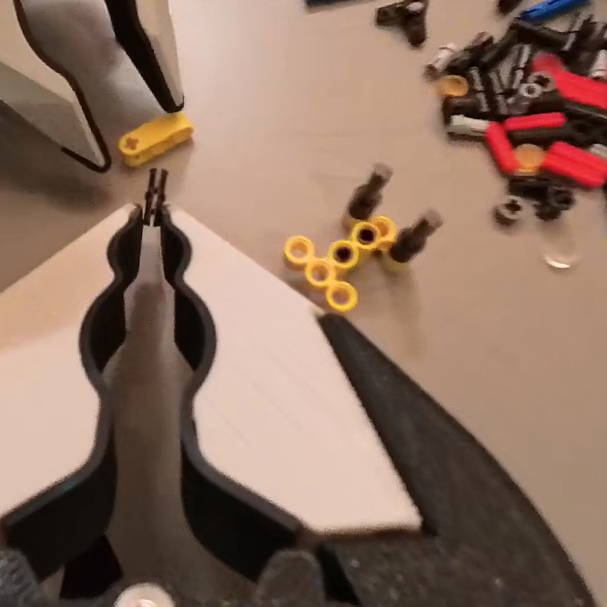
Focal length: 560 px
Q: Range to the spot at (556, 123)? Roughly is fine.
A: 19 cm
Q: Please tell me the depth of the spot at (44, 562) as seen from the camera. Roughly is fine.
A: 7 cm
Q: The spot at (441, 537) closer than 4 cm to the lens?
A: no
